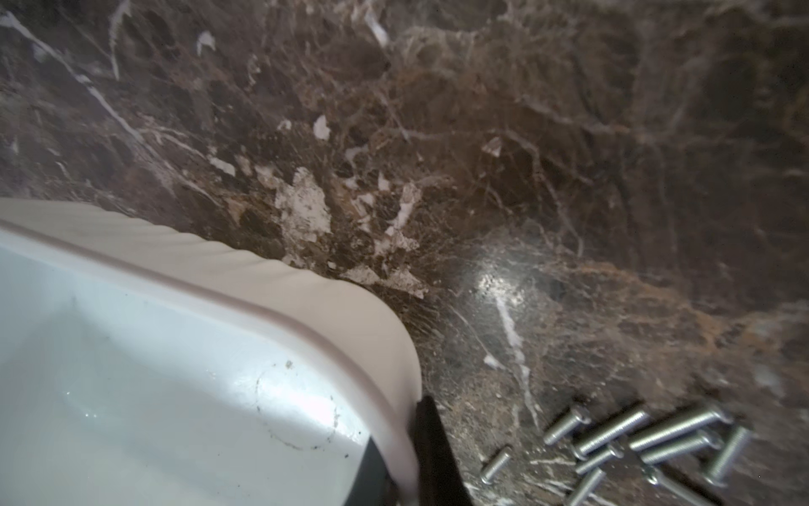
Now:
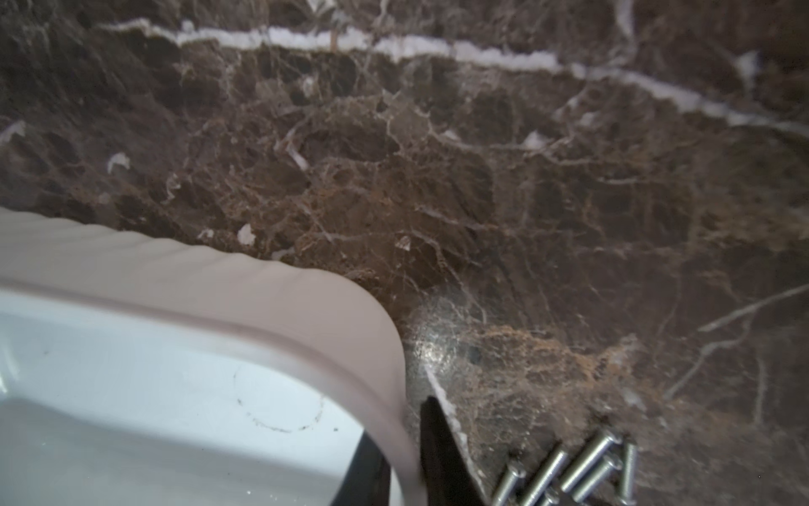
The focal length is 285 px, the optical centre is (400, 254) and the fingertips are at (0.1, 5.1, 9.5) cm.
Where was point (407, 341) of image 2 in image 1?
[479, 263]
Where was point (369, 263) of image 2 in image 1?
[448, 169]
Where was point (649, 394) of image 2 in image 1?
[797, 379]
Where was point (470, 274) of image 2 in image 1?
[572, 193]
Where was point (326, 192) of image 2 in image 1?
[407, 77]
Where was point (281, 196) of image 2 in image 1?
[357, 81]
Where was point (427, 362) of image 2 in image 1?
[499, 289]
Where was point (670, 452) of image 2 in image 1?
[798, 450]
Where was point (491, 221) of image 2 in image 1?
[622, 120]
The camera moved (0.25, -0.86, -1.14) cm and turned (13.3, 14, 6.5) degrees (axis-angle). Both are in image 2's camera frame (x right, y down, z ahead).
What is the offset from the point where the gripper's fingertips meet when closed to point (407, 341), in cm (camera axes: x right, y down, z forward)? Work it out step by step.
Match in image 1: (479, 263)
Lens distortion: small, but non-square pixels can throw off triangulation
Depth by eye ≈ 13.6 cm
Right of the camera ≈ 0.3 cm
Down from the camera ≈ 3.9 cm
From the fingertips = (right, down, depth) - fingertips = (0.3, 3.9, 13.6) - (0.1, 5.1, 9.5) = (0.2, -1.2, 4.1) cm
Between the fingers? no
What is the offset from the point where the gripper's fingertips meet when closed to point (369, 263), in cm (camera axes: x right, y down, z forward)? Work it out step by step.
Match in image 1: (448, 169)
Lens distortion: small, but non-square pixels can throw off triangulation
Depth by eye ≈ 12.7 cm
Right of the camera = (x - centre x) × depth / focal length = (369 - 400) × 12.7 / 285 = -1.4 cm
Down from the camera = (y - centre y) × depth / focal length = (263 - 254) × 12.7 / 285 = 0.4 cm
From the fingertips = (right, down, depth) - fingertips = (-1.4, 0.4, 12.7) - (0.1, 5.1, 9.5) = (-1.5, -4.7, 3.2) cm
Between the fingers? no
